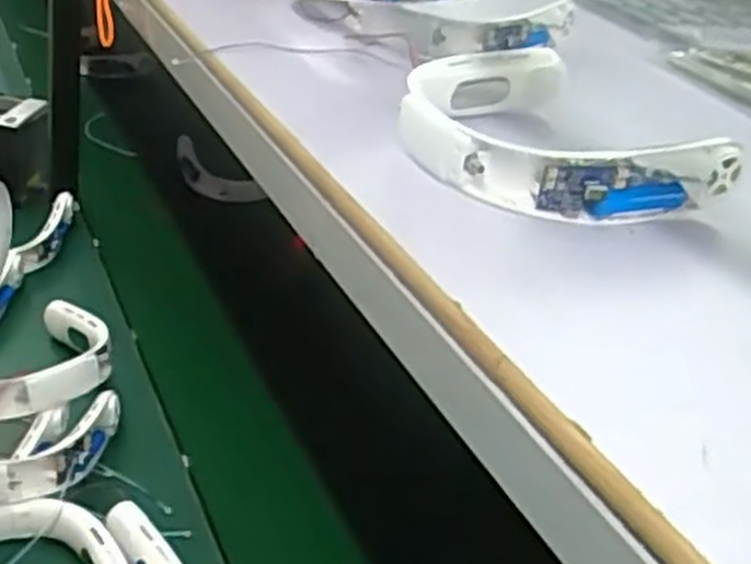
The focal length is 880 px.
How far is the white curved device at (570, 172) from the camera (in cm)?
63.3
